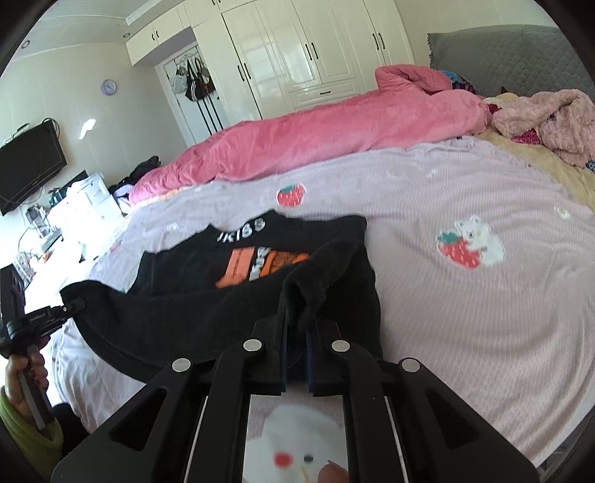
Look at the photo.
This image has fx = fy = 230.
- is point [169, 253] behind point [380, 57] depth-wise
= nope
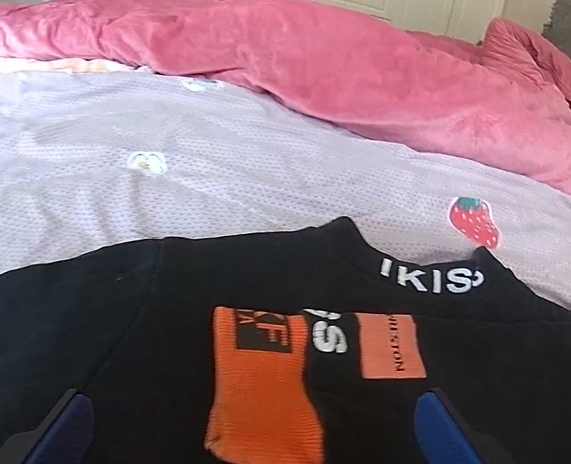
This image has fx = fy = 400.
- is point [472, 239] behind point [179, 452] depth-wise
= yep
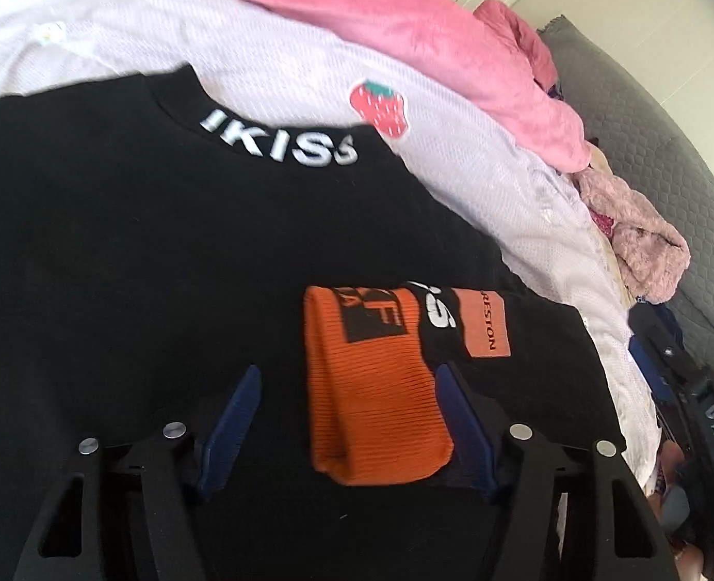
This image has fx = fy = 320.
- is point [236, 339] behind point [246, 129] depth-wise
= nope
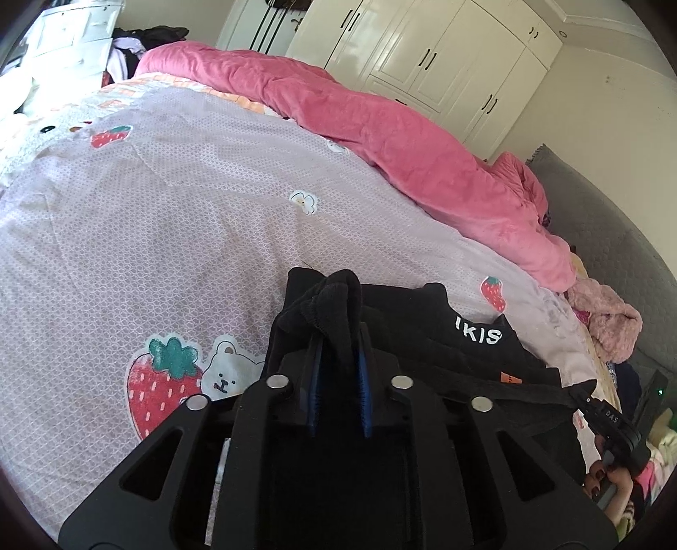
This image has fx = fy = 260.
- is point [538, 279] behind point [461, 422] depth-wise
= yep
